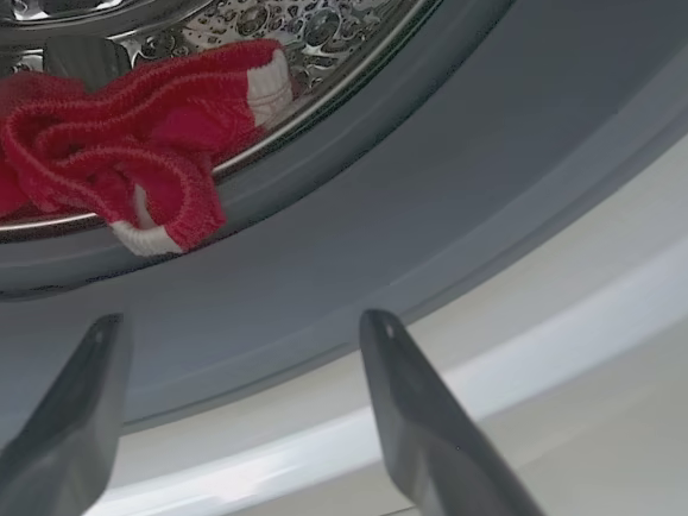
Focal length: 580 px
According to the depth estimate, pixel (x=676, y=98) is 10.4 centimeters from the camera.
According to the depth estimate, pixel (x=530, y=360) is 20.1 centimeters from the camera.
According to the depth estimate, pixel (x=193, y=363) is 14.8 centimeters from the camera.
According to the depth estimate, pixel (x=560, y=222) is 12.4 centimeters from the camera.
